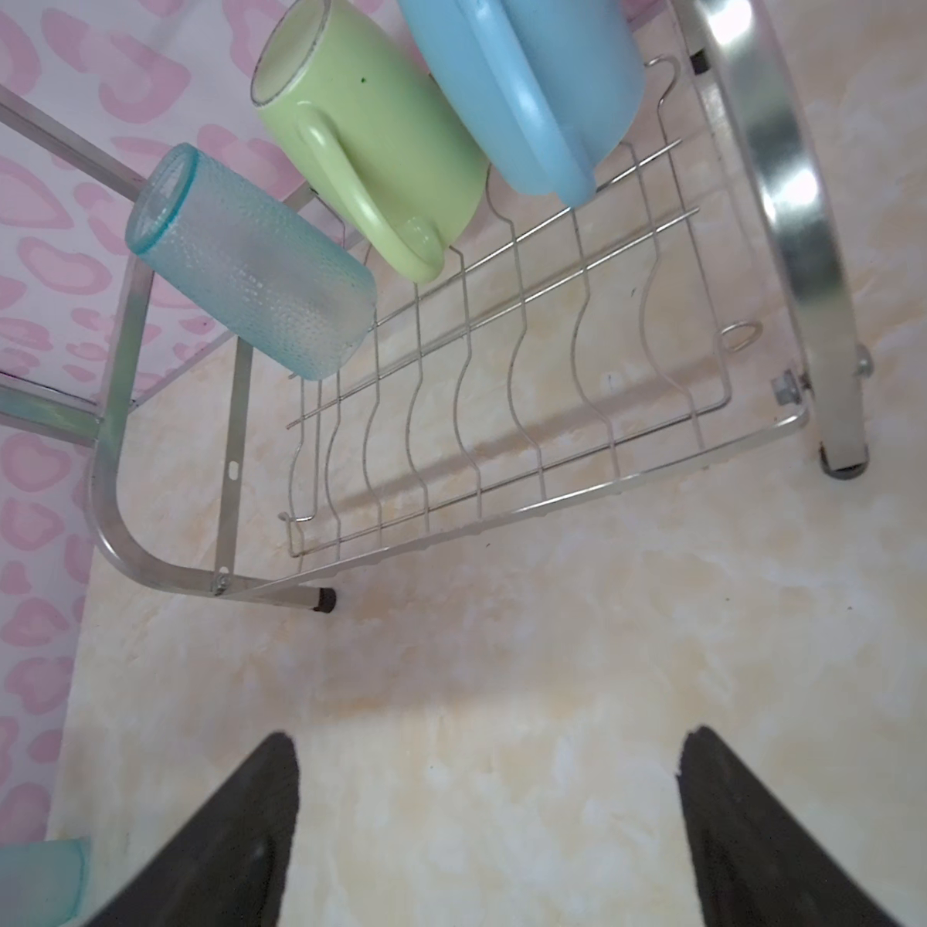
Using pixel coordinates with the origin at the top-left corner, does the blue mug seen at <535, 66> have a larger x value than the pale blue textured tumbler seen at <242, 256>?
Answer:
yes
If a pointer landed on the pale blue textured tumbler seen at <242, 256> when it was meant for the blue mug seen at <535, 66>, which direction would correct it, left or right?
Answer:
right
